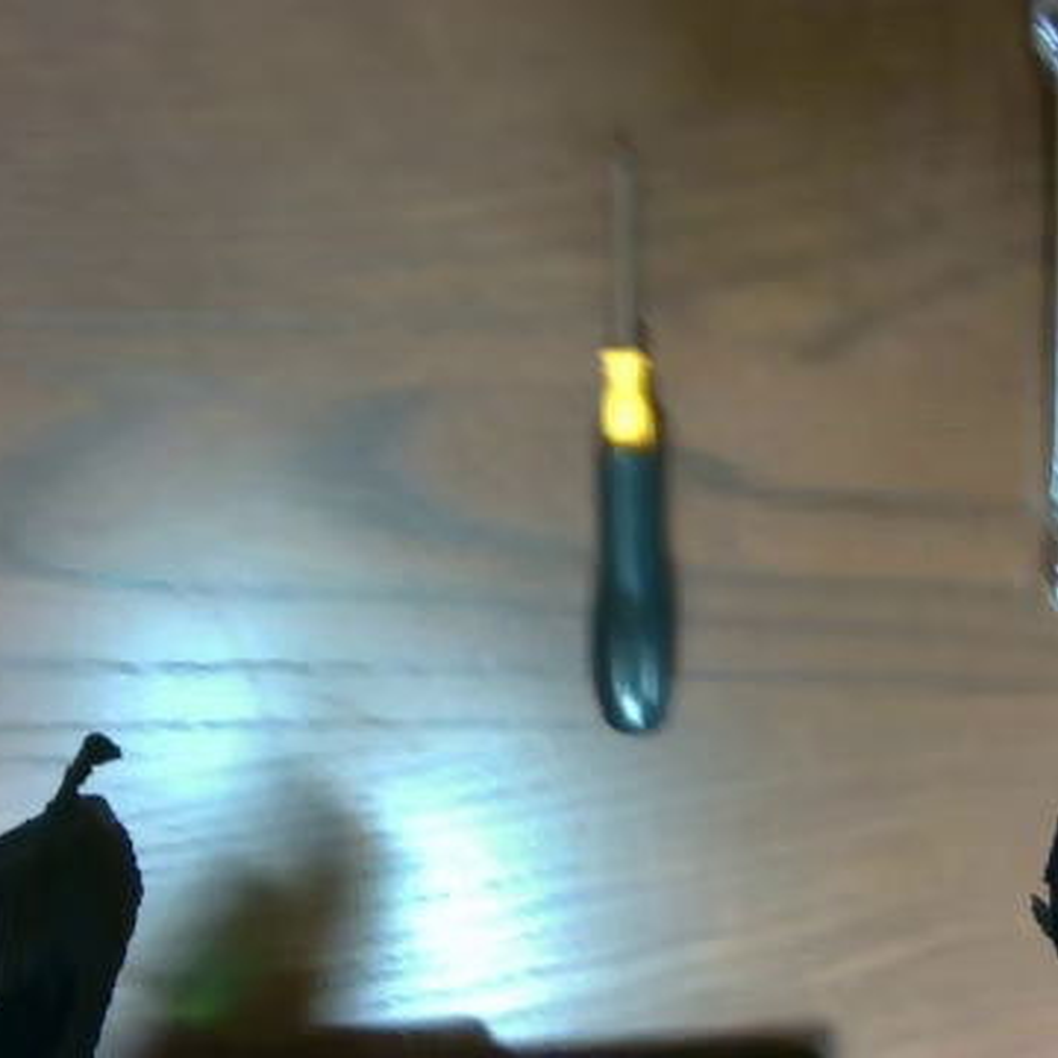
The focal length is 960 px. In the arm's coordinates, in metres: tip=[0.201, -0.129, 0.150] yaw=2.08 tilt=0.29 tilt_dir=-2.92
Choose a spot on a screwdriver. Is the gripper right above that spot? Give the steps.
Screwdriver: at (633, 621)
Spot straight below the gripper: (533, 562)
Error right in the image ≈ 0.025 m
Error up in the image ≈ -0.013 m
Image right, in the arm's axes = (cos(yaw), sin(yaw)) = (cos(2.08), sin(2.08)) = (-0.487, 0.873)
Image up, in the arm's axes = (-sin(yaw), cos(yaw)) = (-0.873, -0.487)
Move = error right × image right + error up × image up = 0.025 × (-0.487, 0.873) + (-0.013) × (-0.873, -0.487) = (-0.001, 0.028) m
Target = tip + move = (0.201, -0.129) + (-0.001, 0.028) = (0.200, -0.101) m
Distance to move = √((-0.001)² + 0.028²) = 0.028 m
Lined up (within 0.02 m)? 0.028 ≥ 0.02, so no
